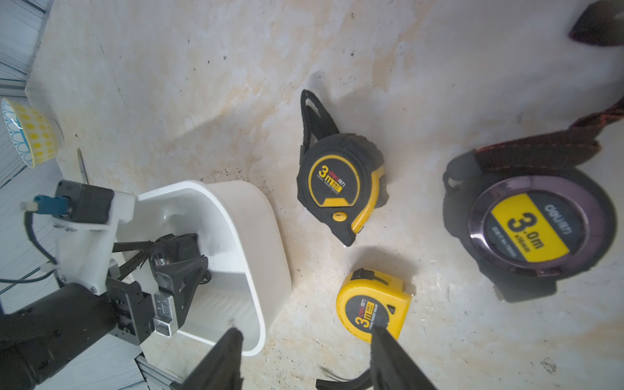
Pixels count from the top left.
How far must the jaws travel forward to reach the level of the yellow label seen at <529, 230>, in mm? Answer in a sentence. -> The along-axis distance from the fingertips to the yellow label seen at <529, 230> works out to 29 mm.
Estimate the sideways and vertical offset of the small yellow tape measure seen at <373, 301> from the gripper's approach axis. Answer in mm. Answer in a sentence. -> Aligning the claw with the small yellow tape measure seen at <373, 301> in the end effector's frame takes 51 mm right and 52 mm down.
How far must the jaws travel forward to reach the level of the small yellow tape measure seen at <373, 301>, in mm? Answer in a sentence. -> The along-axis distance from the fingertips to the small yellow tape measure seen at <373, 301> works out to 62 mm.
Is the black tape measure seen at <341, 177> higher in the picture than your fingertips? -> Yes.
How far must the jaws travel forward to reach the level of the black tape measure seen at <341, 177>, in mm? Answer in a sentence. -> The along-axis distance from the fingertips to the black tape measure seen at <341, 177> works out to 78 mm.
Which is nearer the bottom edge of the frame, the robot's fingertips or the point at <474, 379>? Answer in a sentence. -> The point at <474, 379> is closer to the bottom edge than the robot's fingertips.
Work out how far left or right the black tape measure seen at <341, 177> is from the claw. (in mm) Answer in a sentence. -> Measured left/right from the fingertips, the black tape measure seen at <341, 177> sits 21 mm right.
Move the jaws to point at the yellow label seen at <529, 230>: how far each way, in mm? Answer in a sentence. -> In the plane perpendicular to the gripper's axis, the tool must move to align with the yellow label seen at <529, 230> by 107 mm right and 31 mm up.
